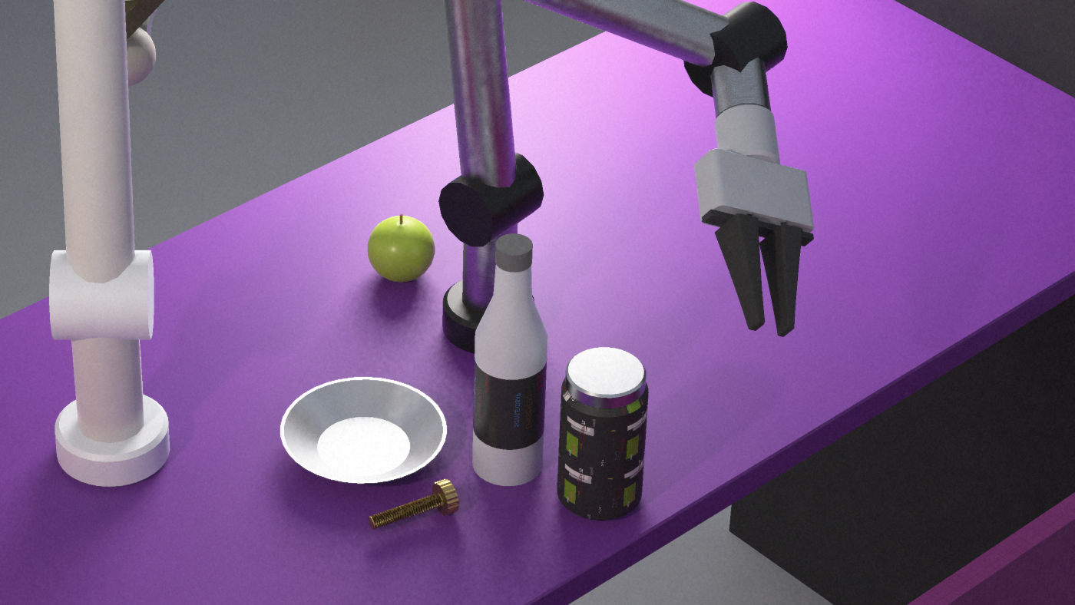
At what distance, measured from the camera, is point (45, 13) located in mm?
4766

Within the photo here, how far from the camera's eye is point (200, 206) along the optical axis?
4369mm

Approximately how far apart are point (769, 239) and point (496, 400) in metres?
0.267

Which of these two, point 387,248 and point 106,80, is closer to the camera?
point 106,80

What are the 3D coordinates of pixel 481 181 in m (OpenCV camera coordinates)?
(-0.048, -0.104, 2.637)

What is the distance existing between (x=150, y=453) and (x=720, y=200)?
1.710 feet

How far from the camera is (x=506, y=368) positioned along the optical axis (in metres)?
2.513

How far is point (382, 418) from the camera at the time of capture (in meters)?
2.649

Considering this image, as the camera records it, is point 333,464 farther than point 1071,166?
No

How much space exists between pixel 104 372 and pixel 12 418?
16.1cm

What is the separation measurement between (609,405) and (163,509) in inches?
15.23

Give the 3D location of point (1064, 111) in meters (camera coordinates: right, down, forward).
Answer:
(0.529, -0.191, 3.073)

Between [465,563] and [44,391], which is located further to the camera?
[44,391]

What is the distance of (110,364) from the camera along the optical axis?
8.254ft

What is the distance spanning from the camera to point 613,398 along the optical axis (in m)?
2.475

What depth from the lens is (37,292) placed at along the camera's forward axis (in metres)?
4.196

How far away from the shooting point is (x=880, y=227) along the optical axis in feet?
9.529
